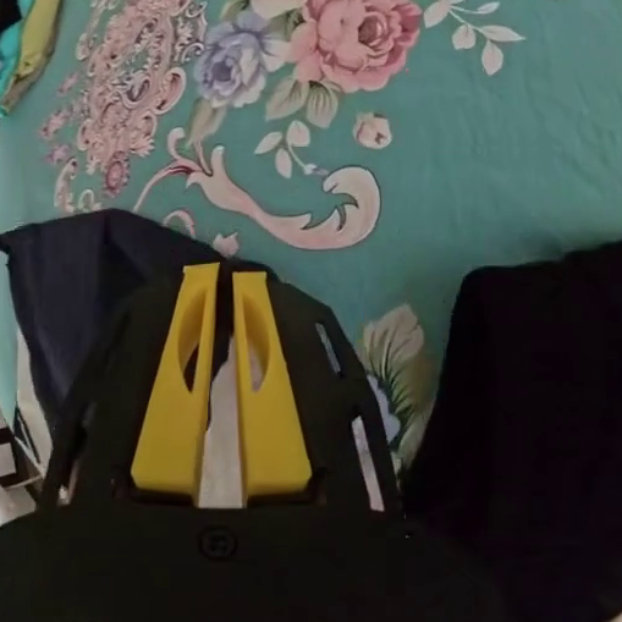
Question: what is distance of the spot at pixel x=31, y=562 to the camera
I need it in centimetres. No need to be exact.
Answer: It's 3 cm away.

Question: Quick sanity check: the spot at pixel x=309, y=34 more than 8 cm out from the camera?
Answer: yes

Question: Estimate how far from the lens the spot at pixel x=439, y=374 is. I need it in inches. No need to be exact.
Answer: I'd say 7 in.

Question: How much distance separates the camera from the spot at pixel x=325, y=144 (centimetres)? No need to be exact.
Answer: 18 cm.

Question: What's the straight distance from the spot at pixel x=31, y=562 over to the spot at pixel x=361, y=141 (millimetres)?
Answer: My estimate is 202 mm.

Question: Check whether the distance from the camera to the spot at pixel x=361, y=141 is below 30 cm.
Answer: yes

